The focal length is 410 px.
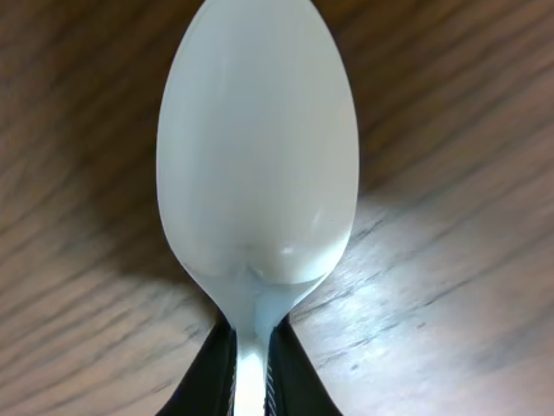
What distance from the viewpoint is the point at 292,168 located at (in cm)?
7.3

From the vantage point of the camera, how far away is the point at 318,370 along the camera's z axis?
9.9 centimetres

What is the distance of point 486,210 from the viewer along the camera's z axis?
0.081 metres

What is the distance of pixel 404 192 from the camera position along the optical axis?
7.9cm

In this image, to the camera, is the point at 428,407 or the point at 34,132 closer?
the point at 34,132

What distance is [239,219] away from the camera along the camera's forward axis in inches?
3.04

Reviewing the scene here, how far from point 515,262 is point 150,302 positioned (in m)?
0.077

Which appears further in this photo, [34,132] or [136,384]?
[136,384]

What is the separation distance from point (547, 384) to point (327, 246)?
6.7cm

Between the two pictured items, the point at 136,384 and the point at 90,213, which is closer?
the point at 90,213

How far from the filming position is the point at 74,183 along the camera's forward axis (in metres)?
0.078

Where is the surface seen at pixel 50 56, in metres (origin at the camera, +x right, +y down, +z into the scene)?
(-0.039, -0.026, 0.067)

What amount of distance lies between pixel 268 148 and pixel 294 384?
1.56 inches

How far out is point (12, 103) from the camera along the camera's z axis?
71 mm

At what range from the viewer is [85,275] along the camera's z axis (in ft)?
0.286

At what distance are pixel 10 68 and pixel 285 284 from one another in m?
0.064

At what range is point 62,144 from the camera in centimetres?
7.4

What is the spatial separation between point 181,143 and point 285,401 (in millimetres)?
46

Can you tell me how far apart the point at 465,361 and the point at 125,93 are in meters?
0.093

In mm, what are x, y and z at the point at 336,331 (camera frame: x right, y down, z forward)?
(13, 28, 94)

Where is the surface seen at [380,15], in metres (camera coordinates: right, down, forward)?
(0.016, -0.030, 0.065)
